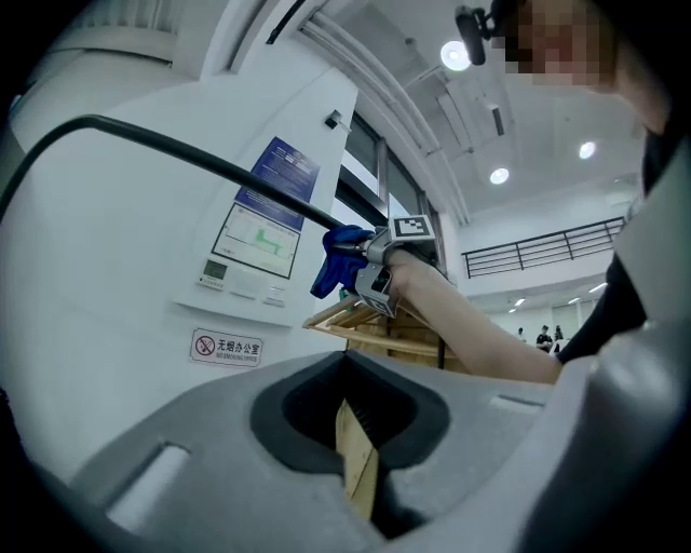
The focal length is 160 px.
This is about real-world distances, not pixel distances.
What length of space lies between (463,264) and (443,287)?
16.851 feet

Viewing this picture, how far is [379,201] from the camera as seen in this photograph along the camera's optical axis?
173.2 cm

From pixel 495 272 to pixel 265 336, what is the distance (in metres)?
5.221

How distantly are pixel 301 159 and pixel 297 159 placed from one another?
0.028 m

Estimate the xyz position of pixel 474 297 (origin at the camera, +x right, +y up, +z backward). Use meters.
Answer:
(3.454, -0.630, -3.689)

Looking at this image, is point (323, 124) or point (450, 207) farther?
point (450, 207)

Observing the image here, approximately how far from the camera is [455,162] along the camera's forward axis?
3.048 metres

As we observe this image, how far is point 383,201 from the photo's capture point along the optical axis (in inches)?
76.51

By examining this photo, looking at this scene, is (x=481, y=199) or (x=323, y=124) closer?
(x=323, y=124)

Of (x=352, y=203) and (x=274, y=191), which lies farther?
(x=352, y=203)

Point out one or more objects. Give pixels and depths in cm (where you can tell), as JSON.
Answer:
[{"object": "pole", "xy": [163, 146]}, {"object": "cloth", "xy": [337, 258], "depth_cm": 30.4}]

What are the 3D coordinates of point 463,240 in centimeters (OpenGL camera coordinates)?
(354.6, 101.9, -422.7)

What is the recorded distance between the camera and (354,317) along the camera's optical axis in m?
0.469

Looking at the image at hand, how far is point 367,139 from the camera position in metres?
2.299

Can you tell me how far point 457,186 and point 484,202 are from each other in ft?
5.409

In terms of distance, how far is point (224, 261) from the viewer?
466 mm

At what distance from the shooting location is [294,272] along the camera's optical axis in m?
0.646

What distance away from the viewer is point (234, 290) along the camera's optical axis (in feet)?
1.566
